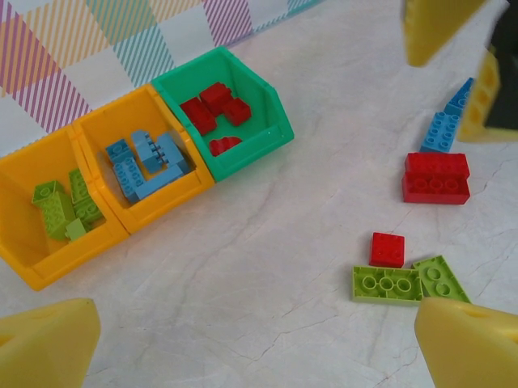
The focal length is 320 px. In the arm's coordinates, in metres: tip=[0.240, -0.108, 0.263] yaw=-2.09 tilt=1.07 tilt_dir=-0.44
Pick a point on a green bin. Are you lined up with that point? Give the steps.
Green bin: pixel (247, 158)
Going straight down, the gripper lands at: (297, 382)
Gap right in the image ≈ -0.041 m
Gap up in the image ≈ 0.247 m
Image right, in the arm's axes = (cos(yaw), sin(yaw)) = (cos(-2.09), sin(-2.09)) = (-0.496, -0.868)
Image up, in the arm's axes = (-sin(yaw), cos(yaw)) = (0.868, -0.496)
Move = gap right × image right + gap up × image up = -0.041 × (-0.496, -0.868) + 0.247 × (0.868, -0.496) = (0.235, -0.087) m
New position = tip + move = (0.240, -0.108) + (0.235, -0.087) = (0.475, -0.195) m
Distance to move = √(0.235² + (-0.087)²) = 0.251 m
Lined up (within 0.02 m)? 0.251 ≥ 0.02, so no
